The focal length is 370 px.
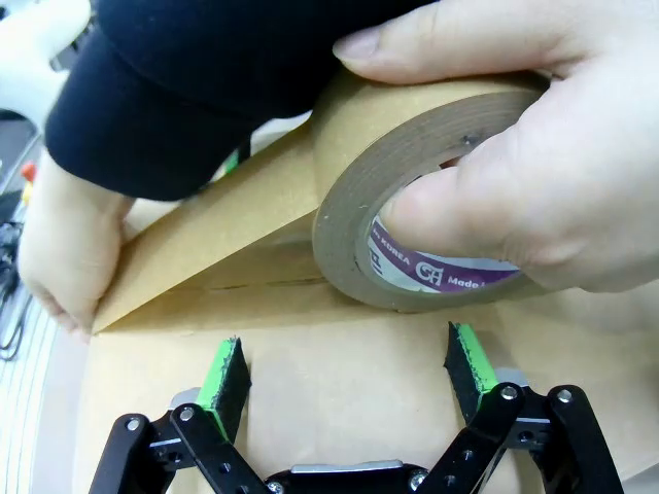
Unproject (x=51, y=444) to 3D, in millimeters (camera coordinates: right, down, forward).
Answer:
(-242, 164, 233)

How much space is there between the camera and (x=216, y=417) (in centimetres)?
10.3

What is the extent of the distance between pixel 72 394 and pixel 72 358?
3.6 centimetres

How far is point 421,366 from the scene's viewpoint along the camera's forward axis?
13.9 cm

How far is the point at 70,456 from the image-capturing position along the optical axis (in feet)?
0.746

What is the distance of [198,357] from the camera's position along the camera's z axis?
0.493 ft

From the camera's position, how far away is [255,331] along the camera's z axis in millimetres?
168

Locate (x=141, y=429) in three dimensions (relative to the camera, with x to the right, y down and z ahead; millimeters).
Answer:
(-54, 50, 90)

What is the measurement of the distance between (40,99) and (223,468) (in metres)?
0.569

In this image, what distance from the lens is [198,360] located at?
0.150 meters

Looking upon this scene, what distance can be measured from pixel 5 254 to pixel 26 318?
0.554ft

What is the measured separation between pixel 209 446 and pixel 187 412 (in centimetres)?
1.6

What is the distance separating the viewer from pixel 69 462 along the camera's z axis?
22.4 cm

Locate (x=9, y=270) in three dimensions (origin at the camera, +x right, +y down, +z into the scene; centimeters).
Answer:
(-60.6, 2.8, 52.7)

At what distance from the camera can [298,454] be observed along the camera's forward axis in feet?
0.436

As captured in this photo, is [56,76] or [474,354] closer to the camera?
[474,354]

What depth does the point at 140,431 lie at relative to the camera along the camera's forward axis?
8.9cm

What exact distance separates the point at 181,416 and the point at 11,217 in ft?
2.961
